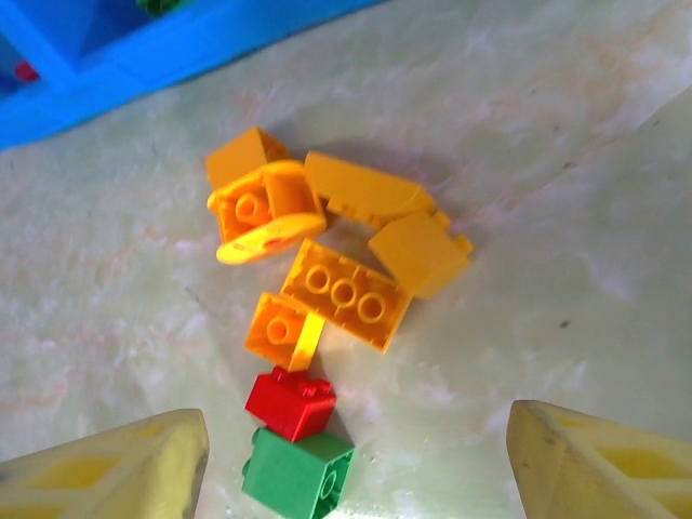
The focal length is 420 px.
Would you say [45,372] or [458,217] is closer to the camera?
[458,217]

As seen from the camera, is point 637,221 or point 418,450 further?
point 418,450

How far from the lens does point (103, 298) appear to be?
30.9 cm

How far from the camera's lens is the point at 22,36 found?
25.4 cm

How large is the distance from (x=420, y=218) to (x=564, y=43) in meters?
0.111

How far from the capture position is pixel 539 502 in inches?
3.14

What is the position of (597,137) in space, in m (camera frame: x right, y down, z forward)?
(0.112, -0.055, 0.188)

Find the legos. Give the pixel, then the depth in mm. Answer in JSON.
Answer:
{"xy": [346, 291], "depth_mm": 208}

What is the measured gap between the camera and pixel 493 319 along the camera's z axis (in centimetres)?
19.4

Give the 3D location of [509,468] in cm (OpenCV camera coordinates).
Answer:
(7.0, 9.0, 18.1)

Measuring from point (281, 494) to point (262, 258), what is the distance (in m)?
0.127

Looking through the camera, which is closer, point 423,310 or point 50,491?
point 50,491

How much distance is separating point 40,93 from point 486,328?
32.4 centimetres

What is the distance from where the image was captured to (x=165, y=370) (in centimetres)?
27.2

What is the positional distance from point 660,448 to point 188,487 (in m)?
0.087

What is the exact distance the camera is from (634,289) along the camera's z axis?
17.3 cm

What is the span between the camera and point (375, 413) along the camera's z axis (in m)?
0.210

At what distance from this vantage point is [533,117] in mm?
201
